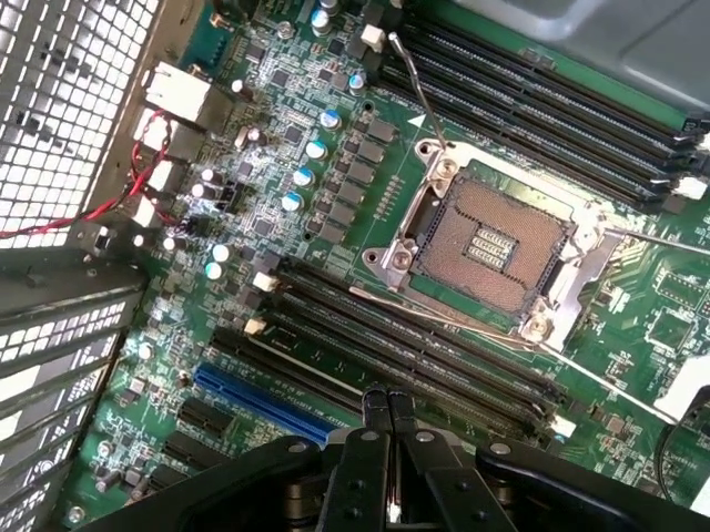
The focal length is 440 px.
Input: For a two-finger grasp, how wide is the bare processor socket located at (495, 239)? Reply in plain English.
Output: Side to side, the width of the bare processor socket located at (495, 239) is about 5.9 cm.
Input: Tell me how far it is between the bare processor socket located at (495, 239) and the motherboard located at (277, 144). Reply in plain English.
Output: The direct distance between the bare processor socket located at (495, 239) and the motherboard located at (277, 144) works out to 11.1 cm.
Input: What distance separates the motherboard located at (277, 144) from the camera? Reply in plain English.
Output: The camera's distance to the motherboard located at (277, 144) comes out to 20.6 cm.
